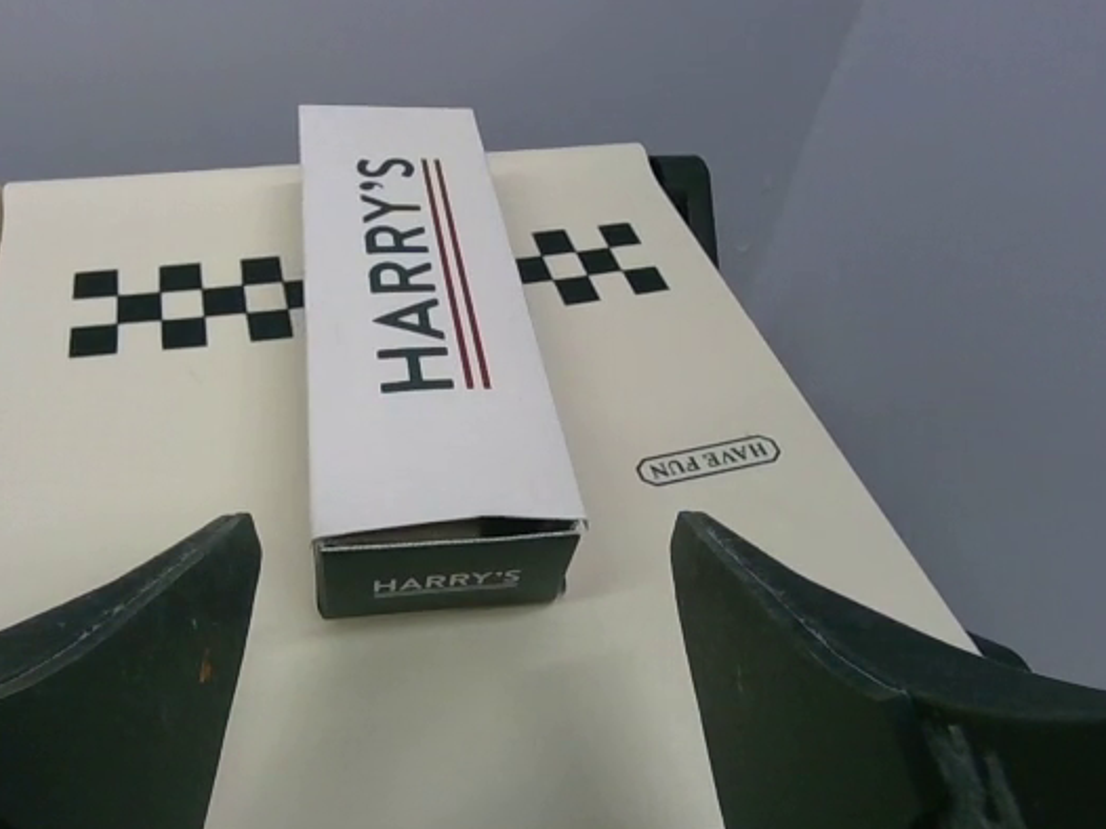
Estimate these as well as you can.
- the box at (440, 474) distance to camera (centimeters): 16.9
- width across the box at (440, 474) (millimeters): 54
